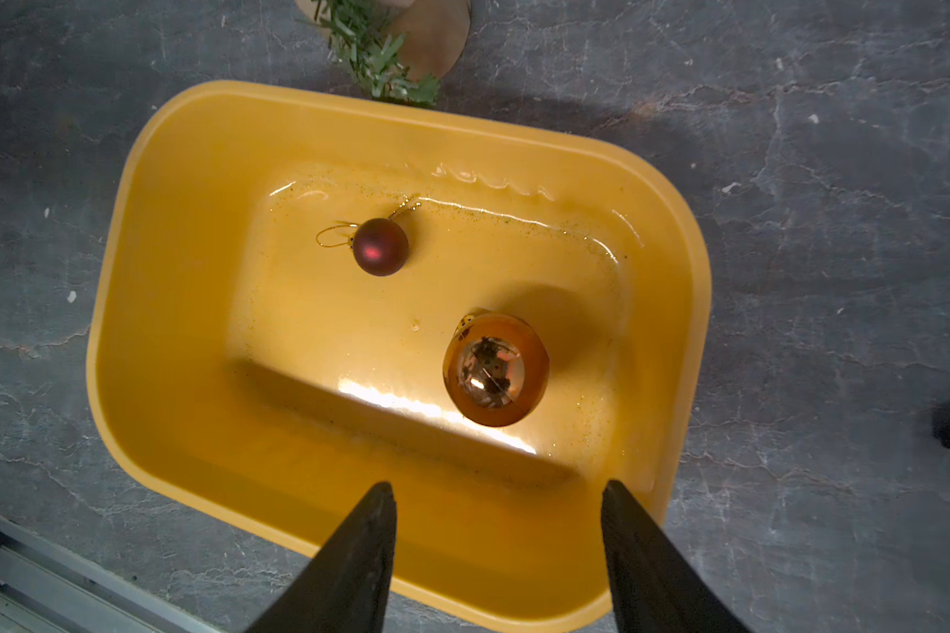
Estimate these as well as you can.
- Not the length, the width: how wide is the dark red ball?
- Approximately 27mm.
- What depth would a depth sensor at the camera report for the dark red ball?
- Approximately 183mm.
